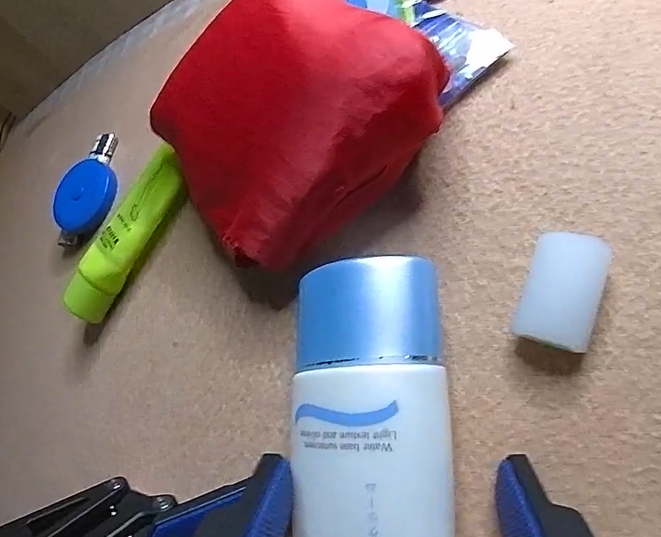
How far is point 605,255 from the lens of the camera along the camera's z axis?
0.11m

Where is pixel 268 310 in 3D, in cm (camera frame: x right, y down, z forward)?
(-2.3, 1.5, 17.5)

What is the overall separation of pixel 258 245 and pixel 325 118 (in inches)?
1.83

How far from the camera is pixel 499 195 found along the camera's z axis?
13.9 centimetres

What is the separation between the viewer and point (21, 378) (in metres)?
0.30

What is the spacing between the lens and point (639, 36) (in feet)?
0.42

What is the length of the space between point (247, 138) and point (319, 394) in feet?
0.28

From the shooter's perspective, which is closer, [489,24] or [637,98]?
[637,98]

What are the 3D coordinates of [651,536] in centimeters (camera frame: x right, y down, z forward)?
(8.0, 6.5, 8.5)

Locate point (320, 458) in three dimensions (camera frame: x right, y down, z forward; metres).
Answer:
(-0.003, 0.047, 0.112)

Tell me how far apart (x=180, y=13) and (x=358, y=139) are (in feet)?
1.00

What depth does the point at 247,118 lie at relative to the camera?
0.15 metres

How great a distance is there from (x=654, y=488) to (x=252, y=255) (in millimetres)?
139

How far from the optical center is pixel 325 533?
0.347 ft

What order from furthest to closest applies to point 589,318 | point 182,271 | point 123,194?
point 123,194, point 182,271, point 589,318

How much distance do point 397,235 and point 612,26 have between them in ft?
0.37

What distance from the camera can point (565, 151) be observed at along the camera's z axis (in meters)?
0.13

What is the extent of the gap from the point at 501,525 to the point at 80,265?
0.22m

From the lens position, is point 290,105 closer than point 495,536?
No

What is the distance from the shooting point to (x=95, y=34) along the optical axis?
410 millimetres

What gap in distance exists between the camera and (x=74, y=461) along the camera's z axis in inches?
9.01

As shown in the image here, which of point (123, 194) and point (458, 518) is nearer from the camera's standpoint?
point (458, 518)

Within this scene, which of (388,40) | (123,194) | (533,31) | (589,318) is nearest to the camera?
(589,318)
